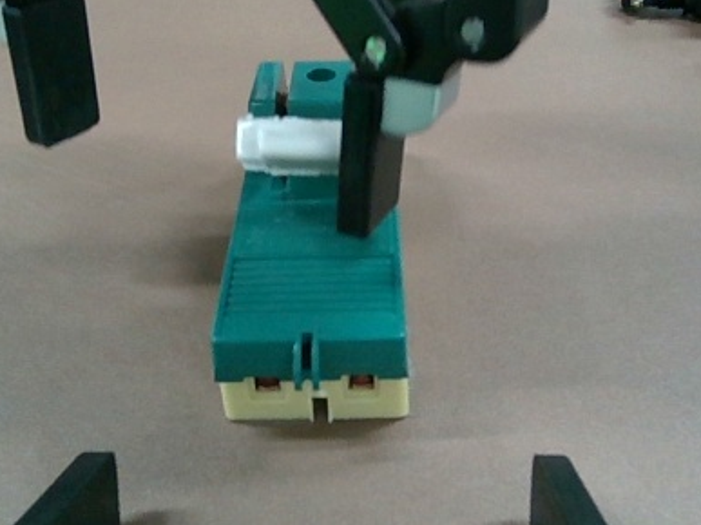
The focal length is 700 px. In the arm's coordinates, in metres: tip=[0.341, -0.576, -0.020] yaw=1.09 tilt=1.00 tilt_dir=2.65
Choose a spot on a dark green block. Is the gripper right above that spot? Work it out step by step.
Dark green block: at (310, 279)
Spot straight below the gripper: (325, 497)
Error right in the picture: about -0.002 m
Error up in the picture: about 0.030 m
Picture right, in the arm's axes = (cos(yaw), sin(yaw)) = (cos(1.09), sin(1.09)) = (0.462, 0.887)
Picture up, in the arm's axes = (-sin(yaw), cos(yaw)) = (-0.887, 0.462)
Move = error right * picture right + error up * picture up = -0.002 * (0.462, 0.887) + 0.030 * (-0.887, 0.462) = (-0.028, 0.012) m
Goal = tip + move = (0.341, -0.576) + (-0.028, 0.012) = (0.313, -0.564) m
Length of the move = sqrt((-0.028)^2 + 0.012^2) = 0.030 m
Lined up (within 0.02 m)? 0.030 >= 0.02, so no
